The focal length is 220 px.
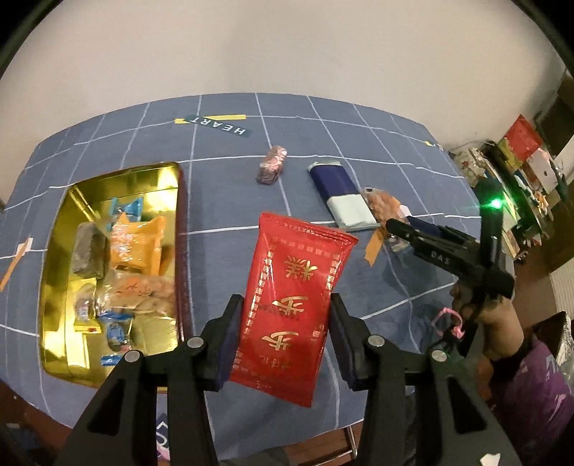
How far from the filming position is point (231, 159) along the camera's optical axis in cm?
30.2

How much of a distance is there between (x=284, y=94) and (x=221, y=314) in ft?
1.580

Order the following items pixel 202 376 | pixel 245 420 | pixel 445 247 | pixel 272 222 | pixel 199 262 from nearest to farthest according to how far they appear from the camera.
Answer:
pixel 202 376 → pixel 272 222 → pixel 245 420 → pixel 445 247 → pixel 199 262

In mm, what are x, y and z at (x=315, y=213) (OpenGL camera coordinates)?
(37, 39, -280)

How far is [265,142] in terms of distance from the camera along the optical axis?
0.332 m

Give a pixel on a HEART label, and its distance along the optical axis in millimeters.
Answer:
(219, 124), 342 millimeters

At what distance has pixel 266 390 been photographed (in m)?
0.099

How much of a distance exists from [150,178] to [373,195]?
11.88 inches

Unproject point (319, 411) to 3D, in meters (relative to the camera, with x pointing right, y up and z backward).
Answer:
(0.032, -0.163, -0.168)

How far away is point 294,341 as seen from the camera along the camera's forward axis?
0.099 m

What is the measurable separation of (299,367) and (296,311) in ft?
0.097

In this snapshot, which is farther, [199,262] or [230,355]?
[199,262]

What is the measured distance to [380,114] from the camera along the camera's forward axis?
48.5 cm

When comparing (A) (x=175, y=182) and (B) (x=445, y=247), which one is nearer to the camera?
(B) (x=445, y=247)

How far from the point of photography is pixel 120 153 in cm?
27.5

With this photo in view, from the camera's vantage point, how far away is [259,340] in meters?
0.100

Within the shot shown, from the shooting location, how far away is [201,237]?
23.7 cm

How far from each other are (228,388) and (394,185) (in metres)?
0.379

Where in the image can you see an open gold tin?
(57, 251)
